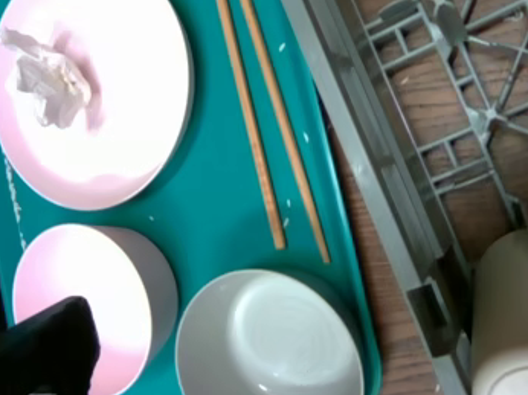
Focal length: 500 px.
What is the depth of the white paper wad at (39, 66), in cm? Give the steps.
True span ≈ 8.1 cm
Endpoints: (13, 29), (74, 115)
Apparent span = √((74 - 13)² + (115 - 29)²) = 105 px
Depth = focal length · true span / apparent span = 500 · 8.1 / 105 = 38.6 cm
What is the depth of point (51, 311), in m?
0.08
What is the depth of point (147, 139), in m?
0.36
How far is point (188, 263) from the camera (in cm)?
35.6
